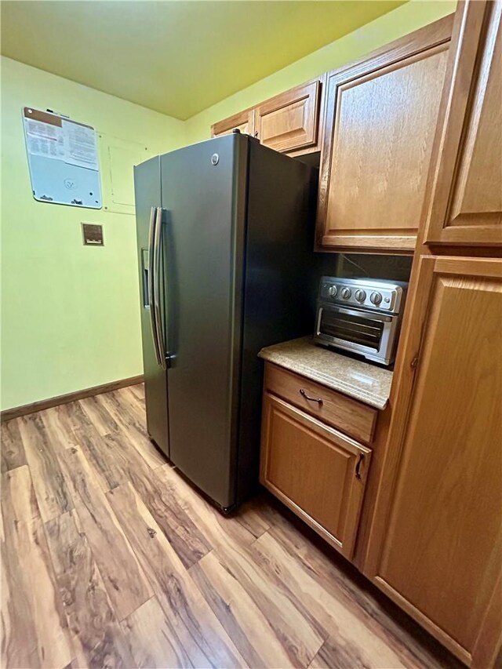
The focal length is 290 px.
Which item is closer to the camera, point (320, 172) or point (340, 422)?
point (340, 422)

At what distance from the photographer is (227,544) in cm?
139

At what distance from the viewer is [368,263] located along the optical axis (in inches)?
62.4

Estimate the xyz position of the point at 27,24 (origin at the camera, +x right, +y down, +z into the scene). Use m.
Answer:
(-1.17, -1.62, 1.53)

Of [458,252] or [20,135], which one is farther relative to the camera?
[20,135]

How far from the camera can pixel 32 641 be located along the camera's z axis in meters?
1.02

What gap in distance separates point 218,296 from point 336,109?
0.95 m

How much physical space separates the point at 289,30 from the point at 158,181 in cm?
103

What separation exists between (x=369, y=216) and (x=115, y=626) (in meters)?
1.85

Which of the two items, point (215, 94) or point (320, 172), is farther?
point (215, 94)

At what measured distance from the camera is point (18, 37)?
163 cm

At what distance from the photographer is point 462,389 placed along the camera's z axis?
0.80m

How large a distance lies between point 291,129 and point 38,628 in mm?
2301

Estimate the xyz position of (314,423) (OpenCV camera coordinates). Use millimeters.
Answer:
(262, 368, 1219)

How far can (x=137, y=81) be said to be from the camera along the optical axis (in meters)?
2.04

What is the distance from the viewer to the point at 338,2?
1316 millimetres

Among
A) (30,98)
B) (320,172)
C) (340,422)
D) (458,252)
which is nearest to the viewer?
(458,252)

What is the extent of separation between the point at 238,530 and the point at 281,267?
4.33 ft

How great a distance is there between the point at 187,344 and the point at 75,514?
106cm

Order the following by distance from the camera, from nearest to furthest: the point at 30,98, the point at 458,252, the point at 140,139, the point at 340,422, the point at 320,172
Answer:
1. the point at 458,252
2. the point at 340,422
3. the point at 320,172
4. the point at 30,98
5. the point at 140,139

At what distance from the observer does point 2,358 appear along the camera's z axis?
2160 mm

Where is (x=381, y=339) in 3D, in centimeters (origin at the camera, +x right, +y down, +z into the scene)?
(53, 2, 119)

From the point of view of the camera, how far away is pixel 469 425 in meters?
0.79
